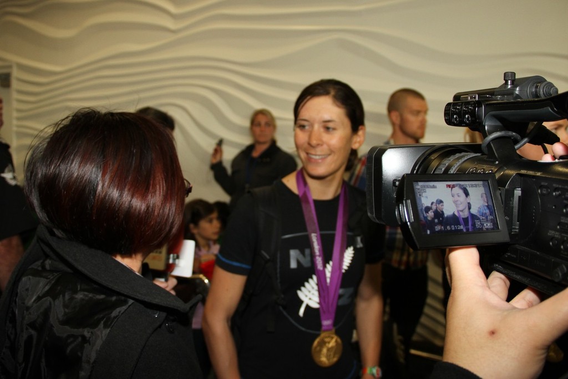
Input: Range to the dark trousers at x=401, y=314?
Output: ~8.4 feet
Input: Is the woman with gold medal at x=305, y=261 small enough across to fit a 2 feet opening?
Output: Yes
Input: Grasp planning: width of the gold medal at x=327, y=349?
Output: ~0.3 feet
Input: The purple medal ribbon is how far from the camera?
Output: ~5.0 feet
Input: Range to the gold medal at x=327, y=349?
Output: ~5.0 feet
